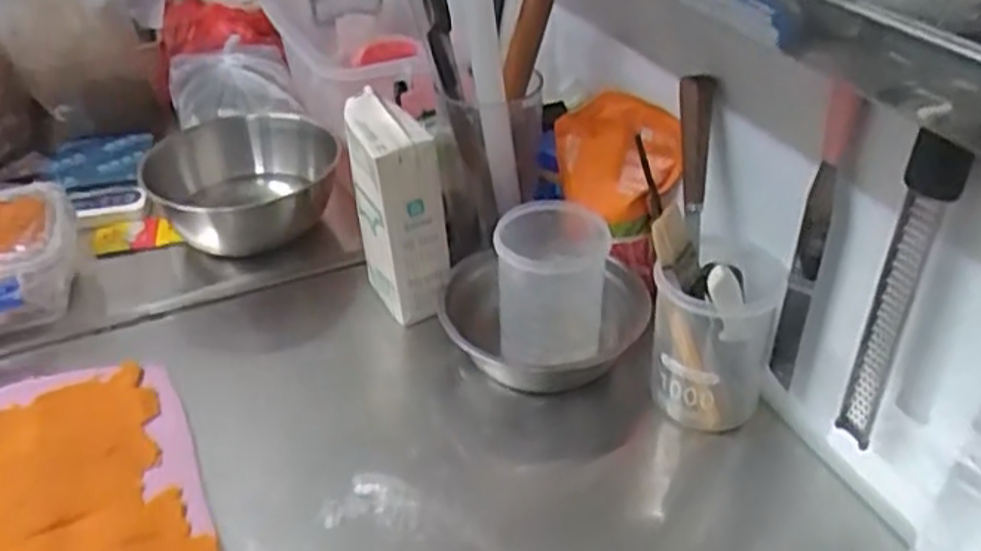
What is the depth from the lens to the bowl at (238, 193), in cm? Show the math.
Opposite edges: (138, 179), (334, 179)
Real size parallel to the image plane: about 22.7 cm
Apparent size = 334 - 138 = 196 px
Focal length: about 870 px
Depth = focal length * real size / apparent size = 870 * 22.7 / 196 = 100.8 cm
